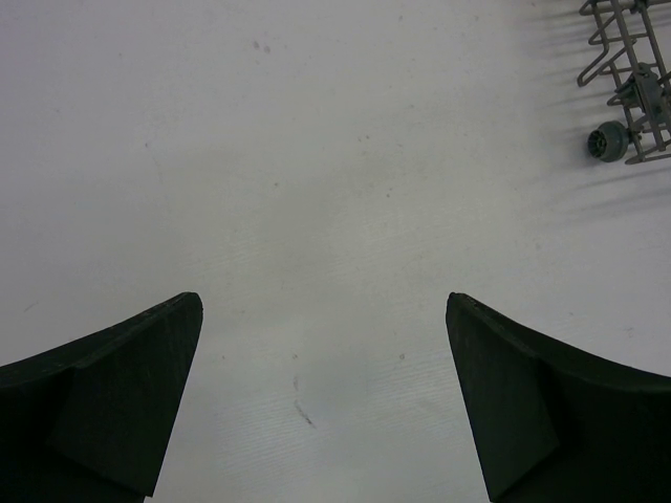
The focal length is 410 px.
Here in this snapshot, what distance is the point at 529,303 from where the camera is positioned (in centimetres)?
36.3

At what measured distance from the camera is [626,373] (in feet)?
0.249

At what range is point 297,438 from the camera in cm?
34.1

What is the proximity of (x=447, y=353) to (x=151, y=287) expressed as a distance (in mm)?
262

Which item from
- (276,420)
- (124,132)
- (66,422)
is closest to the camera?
(66,422)

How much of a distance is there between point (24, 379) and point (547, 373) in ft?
0.318

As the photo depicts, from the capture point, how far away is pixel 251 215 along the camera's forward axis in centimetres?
36.3

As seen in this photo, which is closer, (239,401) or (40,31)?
(239,401)

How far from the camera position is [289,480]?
1.105 feet

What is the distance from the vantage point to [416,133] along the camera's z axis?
0.378 metres

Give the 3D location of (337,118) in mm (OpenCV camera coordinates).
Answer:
(-1, -127, 376)

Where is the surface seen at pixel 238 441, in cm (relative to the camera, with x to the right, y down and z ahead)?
(-8.3, 15.4, 33.9)

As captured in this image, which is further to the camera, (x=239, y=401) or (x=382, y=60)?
(x=382, y=60)

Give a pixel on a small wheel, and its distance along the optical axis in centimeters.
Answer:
[606, 139], 34.9 centimeters

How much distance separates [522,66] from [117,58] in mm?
382

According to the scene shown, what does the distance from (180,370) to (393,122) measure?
1.020 ft

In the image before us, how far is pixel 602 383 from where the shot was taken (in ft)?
0.217

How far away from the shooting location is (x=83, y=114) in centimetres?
36.8
